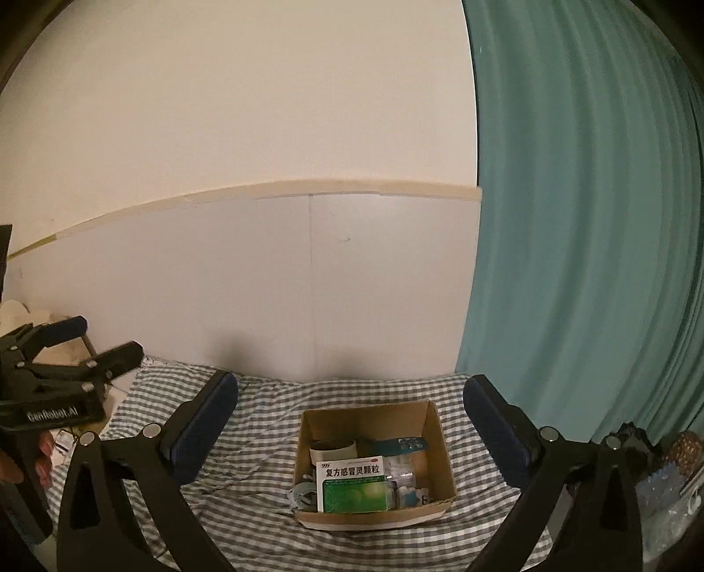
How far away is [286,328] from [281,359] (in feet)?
0.281

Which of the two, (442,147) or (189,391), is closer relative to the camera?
(442,147)

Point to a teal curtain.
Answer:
(594,242)

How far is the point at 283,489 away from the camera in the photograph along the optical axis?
0.359 metres

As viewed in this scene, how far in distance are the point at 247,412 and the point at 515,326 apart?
693 mm

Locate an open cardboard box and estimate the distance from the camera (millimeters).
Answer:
[436,436], 369 millimeters

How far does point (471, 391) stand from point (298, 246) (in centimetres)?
44.8

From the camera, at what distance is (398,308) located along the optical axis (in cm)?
54.5

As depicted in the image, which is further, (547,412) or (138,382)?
(547,412)

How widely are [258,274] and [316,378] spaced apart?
27.4 centimetres

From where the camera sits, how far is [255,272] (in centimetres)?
51.9

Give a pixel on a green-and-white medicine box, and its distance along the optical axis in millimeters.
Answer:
[354,484], 272 millimeters

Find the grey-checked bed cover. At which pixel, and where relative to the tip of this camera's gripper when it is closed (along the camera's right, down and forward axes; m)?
[247,484], offset (-0.187, 0.300, 0.239)

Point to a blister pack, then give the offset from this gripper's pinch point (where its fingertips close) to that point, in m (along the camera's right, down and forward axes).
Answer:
(412, 443), offset (0.105, 0.227, 0.291)

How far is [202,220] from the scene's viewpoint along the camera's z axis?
18.84 inches

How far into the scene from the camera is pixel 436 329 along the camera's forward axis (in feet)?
1.845

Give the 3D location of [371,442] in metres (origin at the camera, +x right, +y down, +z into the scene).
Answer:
(0.035, 0.266, 0.438)

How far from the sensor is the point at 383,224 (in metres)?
0.481

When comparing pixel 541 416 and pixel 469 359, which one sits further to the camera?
pixel 541 416

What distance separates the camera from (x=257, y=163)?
441 millimetres

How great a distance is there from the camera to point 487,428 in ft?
0.268

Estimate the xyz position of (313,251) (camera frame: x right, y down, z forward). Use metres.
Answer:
(-0.073, -0.081, 0.503)
